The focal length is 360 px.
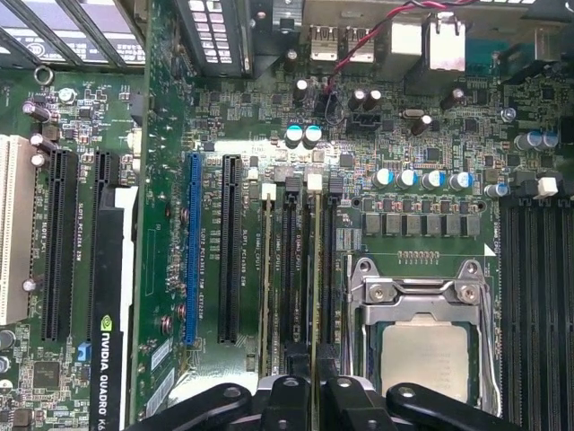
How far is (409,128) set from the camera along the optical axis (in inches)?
7.30

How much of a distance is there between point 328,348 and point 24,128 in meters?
0.180

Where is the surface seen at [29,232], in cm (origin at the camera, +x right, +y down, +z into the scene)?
(-12.2, 0.5, 16.8)

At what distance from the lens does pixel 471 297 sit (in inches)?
6.90

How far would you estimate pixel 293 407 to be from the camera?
9.4 centimetres

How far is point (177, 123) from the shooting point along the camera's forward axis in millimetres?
139

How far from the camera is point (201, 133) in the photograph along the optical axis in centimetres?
18.0

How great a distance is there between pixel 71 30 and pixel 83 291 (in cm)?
11.7

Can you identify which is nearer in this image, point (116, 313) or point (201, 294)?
point (116, 313)

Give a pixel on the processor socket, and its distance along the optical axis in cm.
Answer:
[422, 350], 17.2 cm

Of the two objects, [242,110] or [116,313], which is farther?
[242,110]

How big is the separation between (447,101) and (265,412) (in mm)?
168

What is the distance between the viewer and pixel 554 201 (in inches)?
7.05

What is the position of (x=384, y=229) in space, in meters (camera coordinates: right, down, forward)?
(0.050, 0.004, 0.179)

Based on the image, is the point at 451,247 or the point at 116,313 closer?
the point at 116,313

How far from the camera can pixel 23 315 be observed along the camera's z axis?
16.6cm

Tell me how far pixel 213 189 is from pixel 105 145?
58 mm

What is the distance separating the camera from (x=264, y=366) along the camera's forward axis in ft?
0.551
